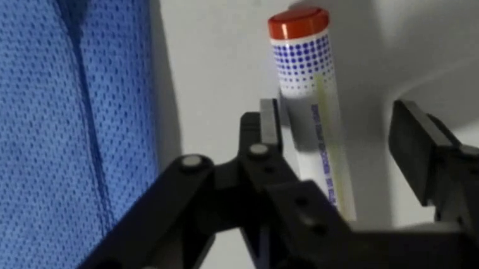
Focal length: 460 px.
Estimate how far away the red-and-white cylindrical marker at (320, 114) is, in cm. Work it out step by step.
Physical span: about 1.7 cm
Edges: (289, 119), (338, 112)
Span in the image = sqrt((338 - 289)^2 + (119 - 112)^2) = 49 px
Depth = focal length * physical span / span in the image = 460 * 1.7 / 49 = 16.0 cm
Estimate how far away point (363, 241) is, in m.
0.089
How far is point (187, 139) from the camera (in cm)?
19.0
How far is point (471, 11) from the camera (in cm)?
16.4
